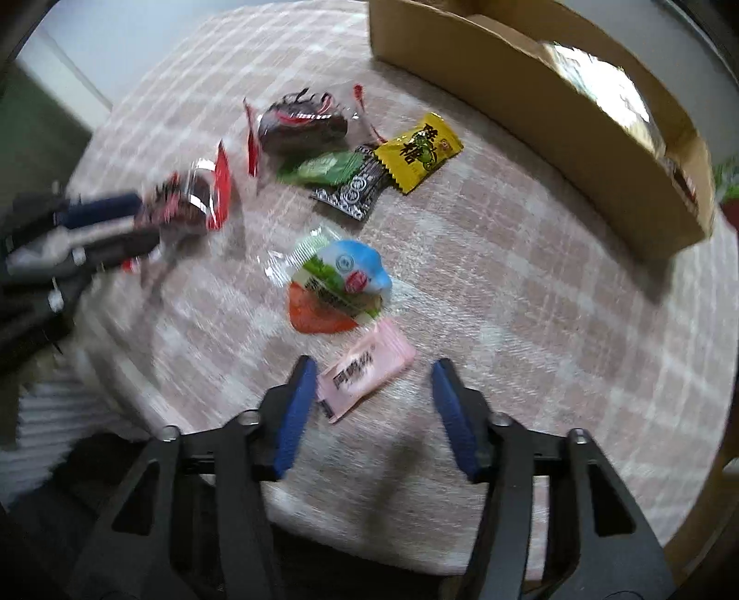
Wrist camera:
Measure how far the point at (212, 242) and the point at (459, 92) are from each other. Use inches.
6.8 in
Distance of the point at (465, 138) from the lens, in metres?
Close to 0.142 m.
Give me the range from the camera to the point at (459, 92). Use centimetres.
Maybe 14.1 cm.
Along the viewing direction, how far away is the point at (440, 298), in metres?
It's 0.124 m away.
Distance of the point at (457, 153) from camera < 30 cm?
yes
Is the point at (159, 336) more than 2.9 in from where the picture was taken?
yes
